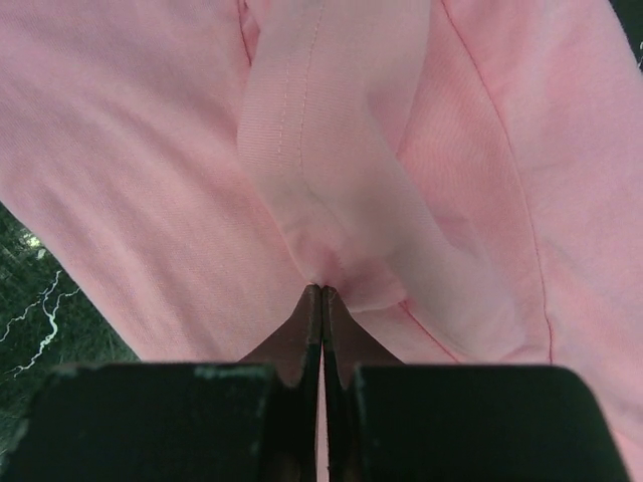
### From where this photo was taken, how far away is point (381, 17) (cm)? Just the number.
12.4

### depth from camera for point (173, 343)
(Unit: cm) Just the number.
14.6

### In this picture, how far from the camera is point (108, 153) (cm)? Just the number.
13.7

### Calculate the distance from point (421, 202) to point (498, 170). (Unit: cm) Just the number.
4.2

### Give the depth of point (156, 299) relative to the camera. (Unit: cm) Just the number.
14.4

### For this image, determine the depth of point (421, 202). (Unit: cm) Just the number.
13.8

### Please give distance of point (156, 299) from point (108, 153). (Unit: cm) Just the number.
5.5

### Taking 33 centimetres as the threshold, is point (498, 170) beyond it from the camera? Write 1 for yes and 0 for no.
0

